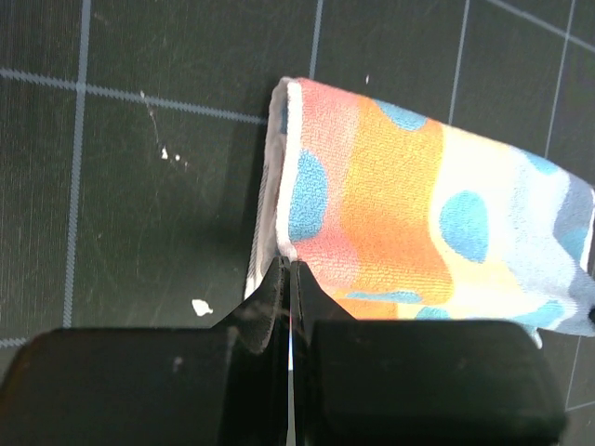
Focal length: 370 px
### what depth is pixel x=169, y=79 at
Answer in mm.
163

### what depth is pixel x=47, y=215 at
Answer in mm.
150

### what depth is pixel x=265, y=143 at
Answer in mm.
186

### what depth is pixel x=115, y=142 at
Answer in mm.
158

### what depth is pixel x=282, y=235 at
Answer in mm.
159

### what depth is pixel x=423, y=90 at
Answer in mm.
226

